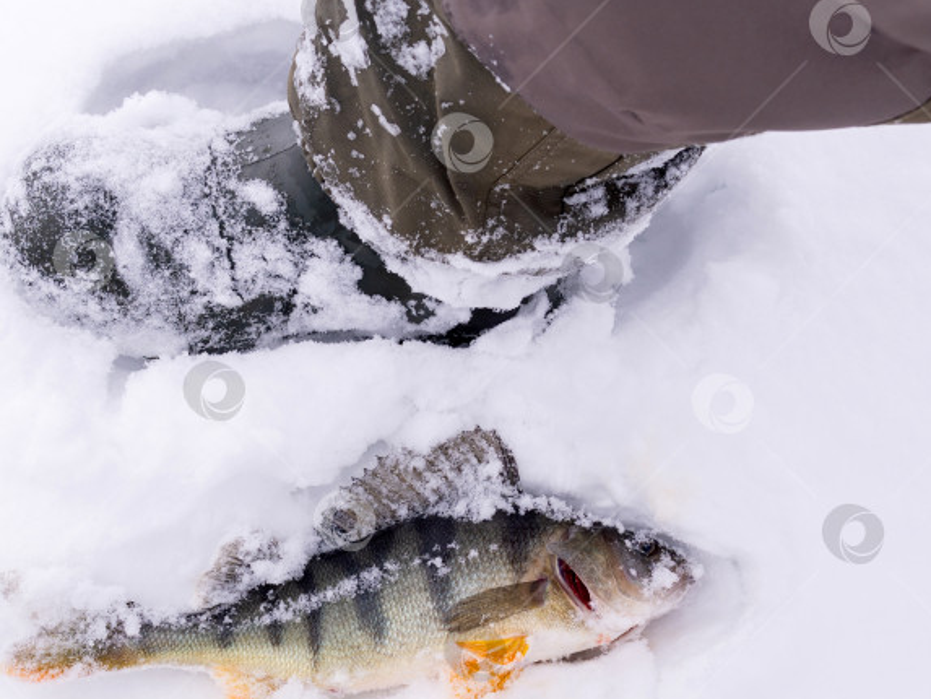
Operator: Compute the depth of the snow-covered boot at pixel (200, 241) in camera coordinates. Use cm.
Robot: 45.2 cm
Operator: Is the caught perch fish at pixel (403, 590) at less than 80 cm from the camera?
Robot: yep
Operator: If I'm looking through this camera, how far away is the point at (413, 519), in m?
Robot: 0.498 m
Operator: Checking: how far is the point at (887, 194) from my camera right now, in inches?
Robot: 20.5 in
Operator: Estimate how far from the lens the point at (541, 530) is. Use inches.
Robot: 19.7 in
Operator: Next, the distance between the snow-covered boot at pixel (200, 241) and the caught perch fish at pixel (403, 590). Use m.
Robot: 0.184 m
